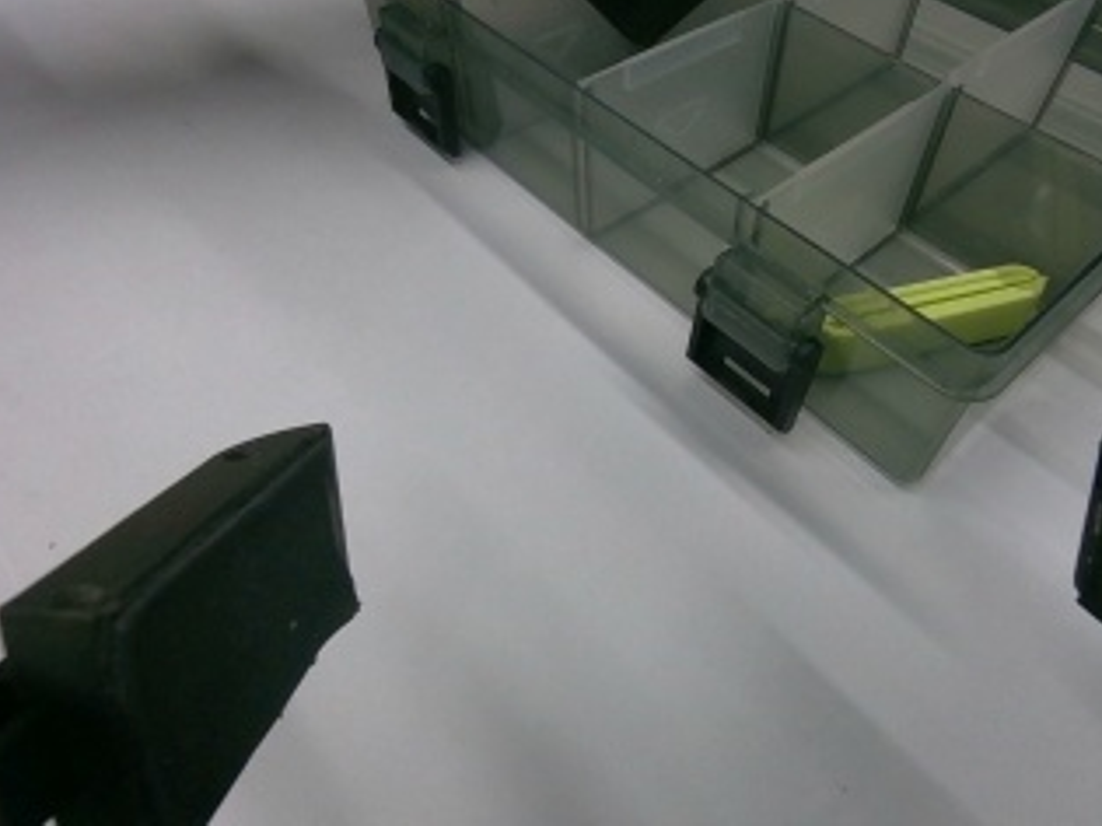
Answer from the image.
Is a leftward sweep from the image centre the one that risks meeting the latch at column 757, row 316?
no

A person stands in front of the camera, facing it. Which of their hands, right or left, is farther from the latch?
right

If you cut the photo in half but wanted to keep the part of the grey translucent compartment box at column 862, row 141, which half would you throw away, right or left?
left

